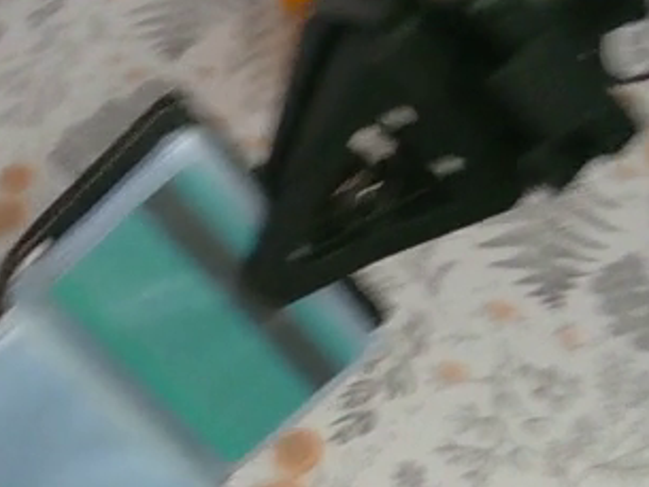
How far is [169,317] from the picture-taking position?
0.260 metres

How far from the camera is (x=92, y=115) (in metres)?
0.724

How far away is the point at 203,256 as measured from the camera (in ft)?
0.851

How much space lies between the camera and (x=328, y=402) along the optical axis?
0.560 meters

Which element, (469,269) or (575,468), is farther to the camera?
(469,269)

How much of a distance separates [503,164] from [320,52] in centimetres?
6.0

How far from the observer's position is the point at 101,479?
0.833 ft

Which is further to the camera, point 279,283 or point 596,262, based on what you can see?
point 596,262

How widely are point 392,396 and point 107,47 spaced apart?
1.337ft

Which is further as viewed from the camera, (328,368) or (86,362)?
(328,368)

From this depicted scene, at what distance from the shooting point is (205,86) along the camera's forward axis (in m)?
0.744

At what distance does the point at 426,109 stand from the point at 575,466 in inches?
13.72

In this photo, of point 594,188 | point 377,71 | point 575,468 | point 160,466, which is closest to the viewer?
point 377,71

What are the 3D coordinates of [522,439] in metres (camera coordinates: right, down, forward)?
(0.110, 0.112, 0.547)

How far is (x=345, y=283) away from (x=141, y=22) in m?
0.579

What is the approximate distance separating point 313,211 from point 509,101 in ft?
0.196

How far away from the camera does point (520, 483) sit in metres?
0.529

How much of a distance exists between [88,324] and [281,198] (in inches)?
2.53

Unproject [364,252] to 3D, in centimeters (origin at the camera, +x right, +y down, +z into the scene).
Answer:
(1.1, 0.2, 26.9)

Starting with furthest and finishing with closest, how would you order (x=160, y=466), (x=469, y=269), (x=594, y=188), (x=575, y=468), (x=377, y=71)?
(x=594, y=188) → (x=469, y=269) → (x=575, y=468) → (x=160, y=466) → (x=377, y=71)

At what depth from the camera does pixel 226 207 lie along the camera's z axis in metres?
0.259

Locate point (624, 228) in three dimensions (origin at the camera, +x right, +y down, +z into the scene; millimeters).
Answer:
(196, -10, 644)

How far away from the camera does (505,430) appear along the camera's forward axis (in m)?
0.549
